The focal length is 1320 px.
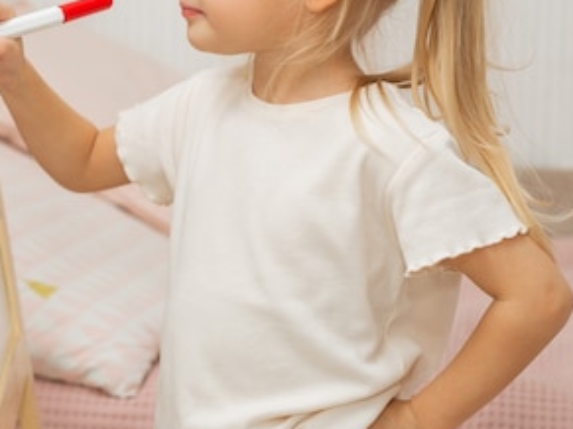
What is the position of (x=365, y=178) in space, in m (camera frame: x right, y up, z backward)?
(0.06, 0.03, -1.04)

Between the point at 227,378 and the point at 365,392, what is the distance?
0.11 m

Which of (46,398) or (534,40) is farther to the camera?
(534,40)

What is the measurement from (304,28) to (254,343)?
0.84ft

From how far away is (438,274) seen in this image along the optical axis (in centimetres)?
110

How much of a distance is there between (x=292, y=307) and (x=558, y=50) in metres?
1.67

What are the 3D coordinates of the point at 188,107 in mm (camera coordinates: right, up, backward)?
(-87, 95, -1168)

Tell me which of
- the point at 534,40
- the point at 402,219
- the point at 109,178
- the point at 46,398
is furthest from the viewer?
the point at 534,40

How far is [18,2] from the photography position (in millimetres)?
2359

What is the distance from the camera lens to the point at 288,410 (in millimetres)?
1060

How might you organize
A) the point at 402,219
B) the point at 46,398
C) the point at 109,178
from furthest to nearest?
the point at 46,398, the point at 109,178, the point at 402,219

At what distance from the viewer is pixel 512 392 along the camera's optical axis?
1527 mm

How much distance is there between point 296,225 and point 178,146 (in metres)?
0.18

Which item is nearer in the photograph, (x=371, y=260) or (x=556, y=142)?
(x=371, y=260)

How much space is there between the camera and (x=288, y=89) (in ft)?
3.60

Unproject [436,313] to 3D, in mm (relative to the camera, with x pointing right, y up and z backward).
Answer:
(124, -82, -1121)

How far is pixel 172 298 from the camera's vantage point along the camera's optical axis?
1.12 metres

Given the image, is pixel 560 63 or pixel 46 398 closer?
pixel 46 398

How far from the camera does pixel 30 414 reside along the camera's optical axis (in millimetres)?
1352

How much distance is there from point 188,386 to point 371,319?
0.16 m

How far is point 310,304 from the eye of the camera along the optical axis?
1.06 metres

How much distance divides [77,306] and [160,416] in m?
0.48

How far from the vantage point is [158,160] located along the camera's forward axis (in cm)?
119
